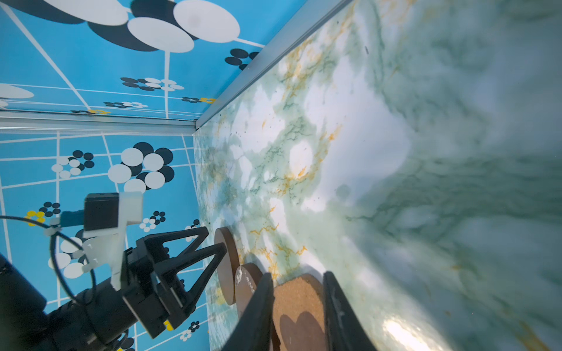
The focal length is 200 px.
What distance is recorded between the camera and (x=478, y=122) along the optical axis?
0.200 feet

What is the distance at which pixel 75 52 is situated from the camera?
0.737 feet

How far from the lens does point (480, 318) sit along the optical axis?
0.211 feet

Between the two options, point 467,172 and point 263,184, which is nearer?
point 467,172

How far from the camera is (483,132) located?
0.06 metres

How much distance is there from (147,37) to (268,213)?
0.685 feet

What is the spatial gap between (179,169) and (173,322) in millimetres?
479

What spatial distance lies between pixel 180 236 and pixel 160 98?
0.845 feet

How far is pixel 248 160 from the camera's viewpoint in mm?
218

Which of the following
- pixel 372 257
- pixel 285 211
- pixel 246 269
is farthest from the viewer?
pixel 246 269

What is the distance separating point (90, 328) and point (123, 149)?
46.6cm

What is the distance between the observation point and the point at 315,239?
13.2cm

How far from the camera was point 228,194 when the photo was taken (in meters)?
0.29

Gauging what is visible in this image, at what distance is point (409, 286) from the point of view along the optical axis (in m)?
0.08

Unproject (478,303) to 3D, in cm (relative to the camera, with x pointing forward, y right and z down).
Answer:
(6.4, 5.9, 4.1)

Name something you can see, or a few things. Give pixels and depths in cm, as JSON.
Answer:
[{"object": "paw-print coaster", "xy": [299, 297], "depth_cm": 14.4}]

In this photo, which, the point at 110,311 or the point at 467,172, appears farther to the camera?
the point at 110,311

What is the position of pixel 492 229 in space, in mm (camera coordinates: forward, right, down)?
(60, 60, 17)
